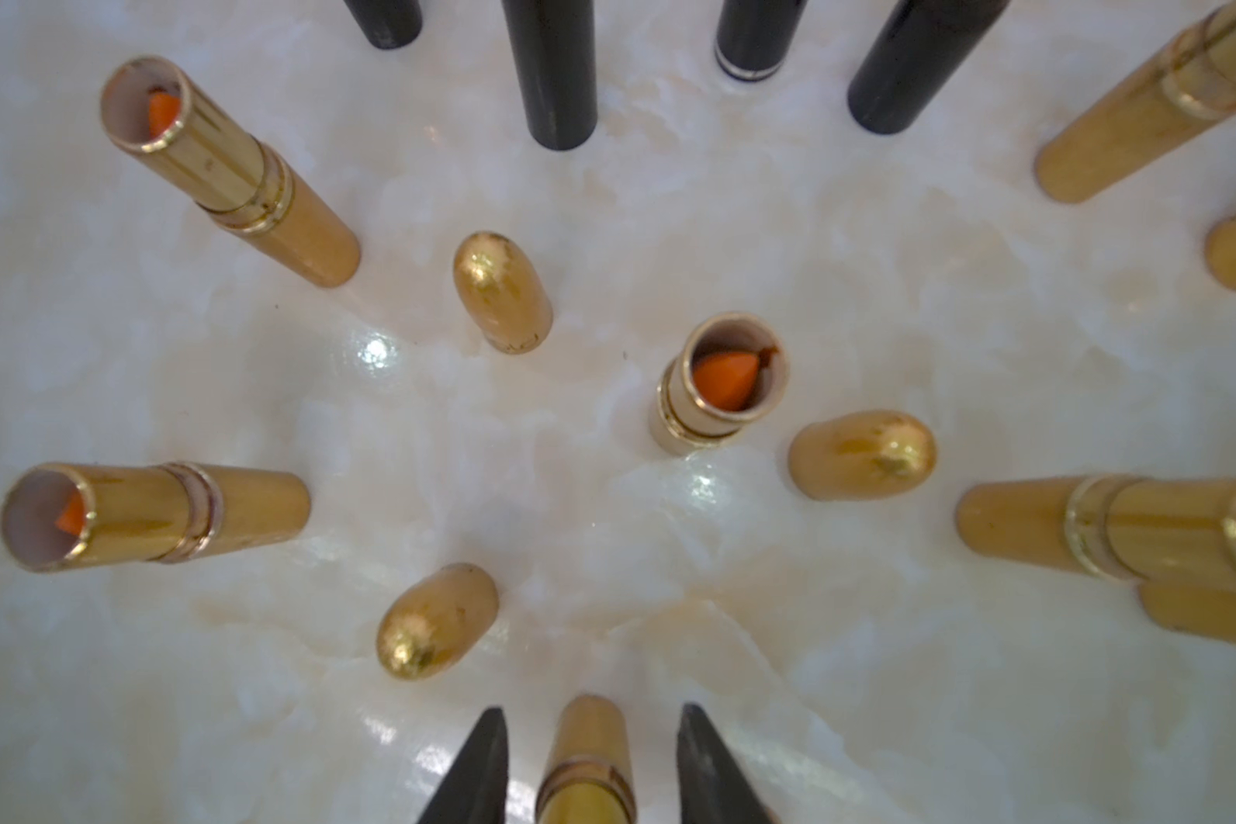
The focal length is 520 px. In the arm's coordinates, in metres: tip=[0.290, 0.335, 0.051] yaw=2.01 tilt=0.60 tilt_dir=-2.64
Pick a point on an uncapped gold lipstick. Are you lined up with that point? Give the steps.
Uncapped gold lipstick: at (586, 795)
Where the gripper would land if lowered straight down: (595, 733)
Error right in the picture ≈ -0.001 m
Error up in the picture ≈ -0.005 m
Picture right, in the arm's axes = (cos(yaw), sin(yaw)) = (cos(2.01), sin(2.01)) = (-0.425, 0.905)
Picture up, in the arm's axes = (-sin(yaw), cos(yaw)) = (-0.905, -0.425)
Move = error right · picture right + error up · picture up = -0.001 · (-0.425, 0.905) + (-0.005) · (-0.905, -0.425) = (0.005, 0.001) m
New position = tip + move = (0.290, 0.335) + (0.005, 0.001) = (0.295, 0.336) m
Length of the move = √(0.005² + 0.001²) = 0.005 m
Lined up (within 0.02 m)? 0.005 < 0.02, so yes
